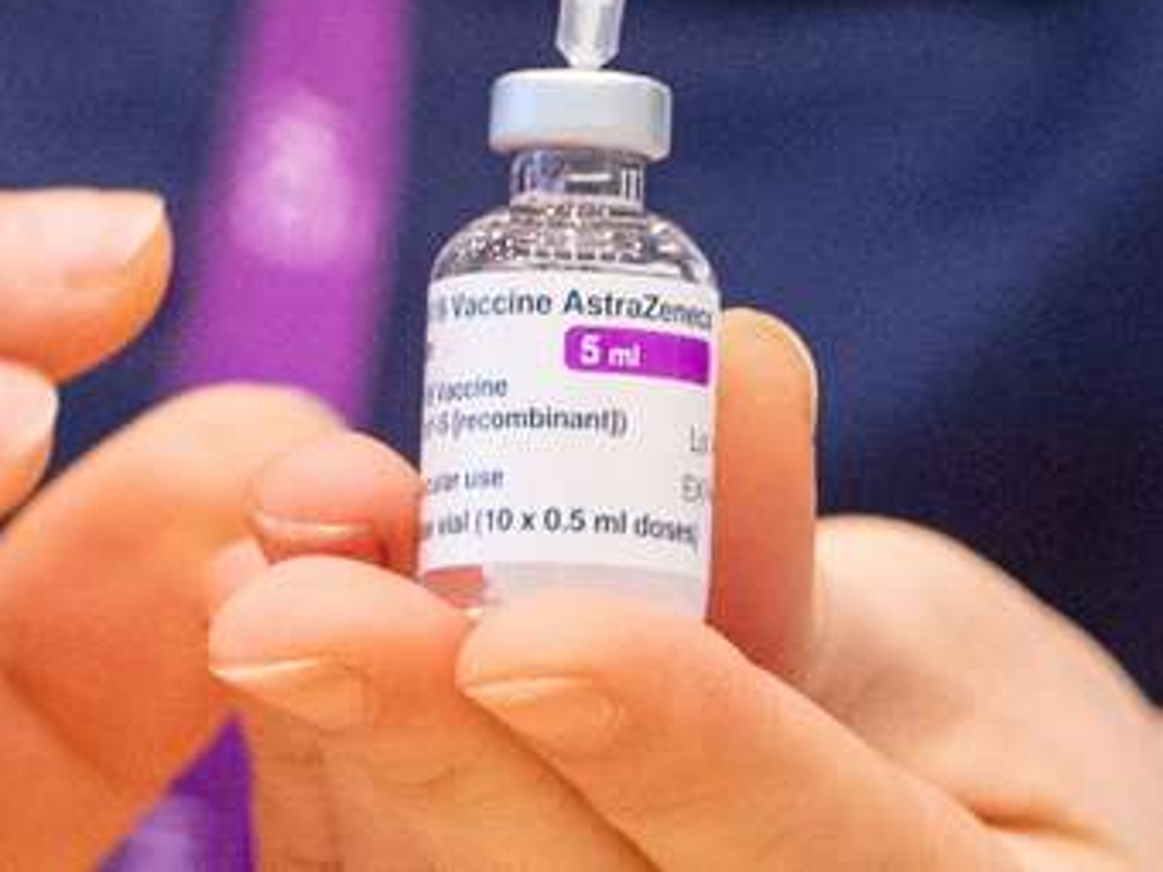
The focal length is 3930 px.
### What does the grey vial cap measure lengthwise? Measure in mm. No need to be exact. Digits only.
14

### Could you tell me the width of the vaccine vial at (572, 367)? Measure in mm. No need to be exact. Digits only.
21

### Roughly how long would you say the vaccine vial at (572, 367) is? Measure in mm. No need to be exact. Digits only.
38

